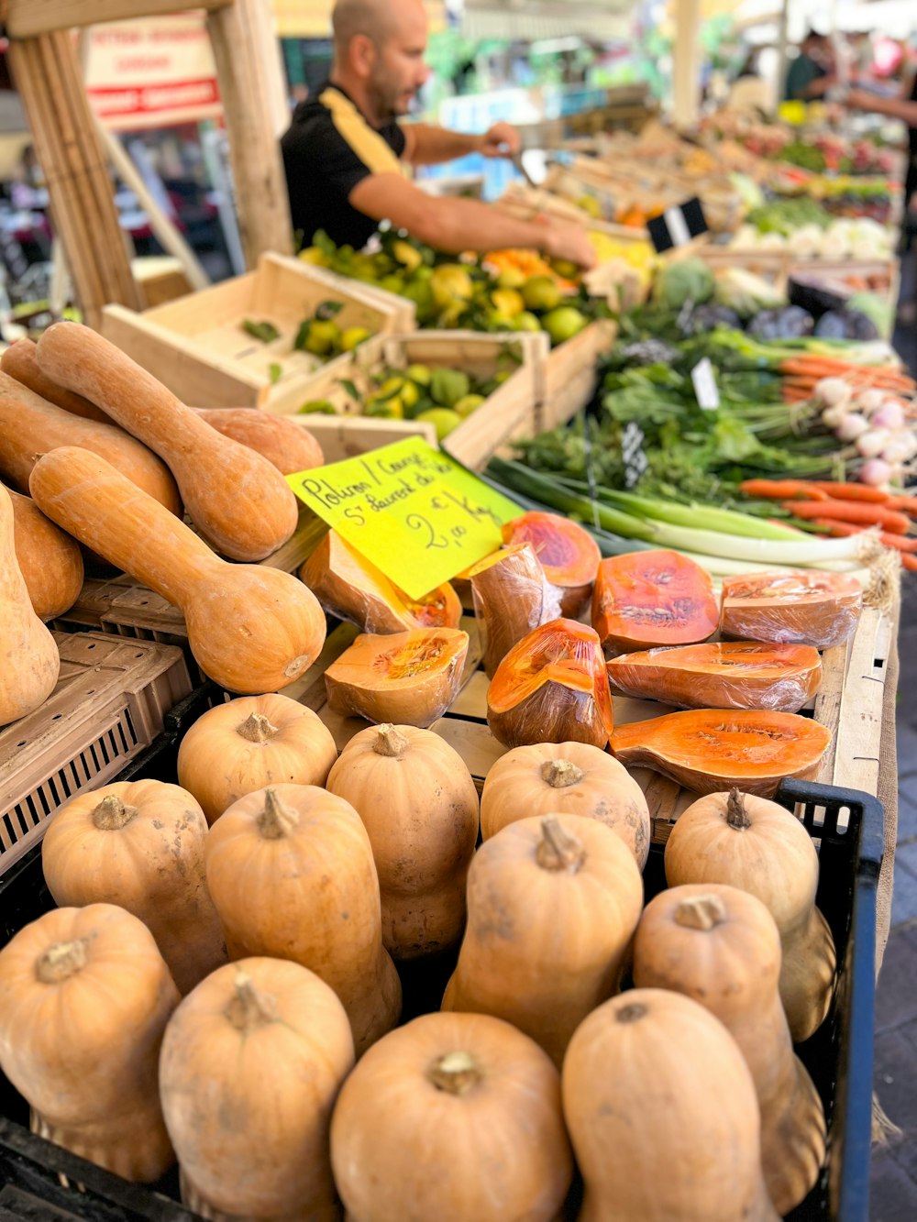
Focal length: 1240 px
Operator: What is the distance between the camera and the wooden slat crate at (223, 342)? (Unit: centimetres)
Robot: Depth: 169.6 cm.
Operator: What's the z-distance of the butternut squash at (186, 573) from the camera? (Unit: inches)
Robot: The camera is 36.6 in from the butternut squash at (186, 573).
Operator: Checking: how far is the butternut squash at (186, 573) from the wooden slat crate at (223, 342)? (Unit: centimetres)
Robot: Just about 84.7 cm.
